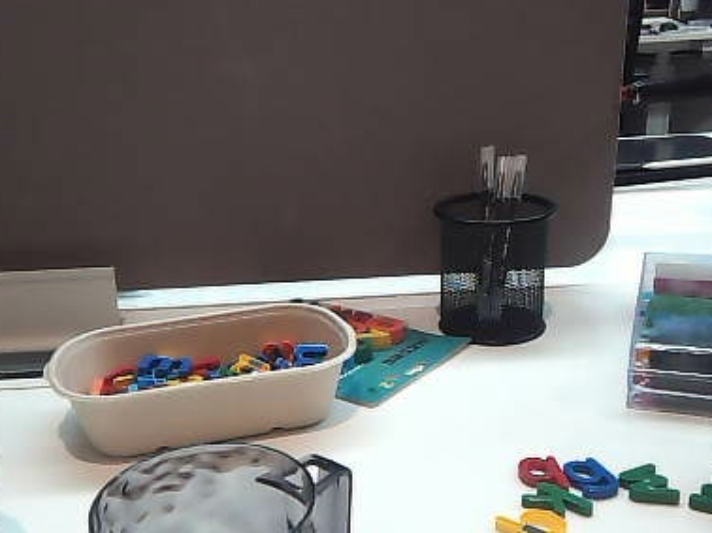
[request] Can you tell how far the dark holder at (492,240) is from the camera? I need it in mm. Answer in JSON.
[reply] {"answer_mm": 628}
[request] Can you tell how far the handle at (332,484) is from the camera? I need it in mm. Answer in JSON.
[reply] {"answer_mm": 327}
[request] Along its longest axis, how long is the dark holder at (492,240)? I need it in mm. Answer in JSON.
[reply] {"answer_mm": 113}
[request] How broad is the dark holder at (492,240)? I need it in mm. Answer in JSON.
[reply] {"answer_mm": 76}
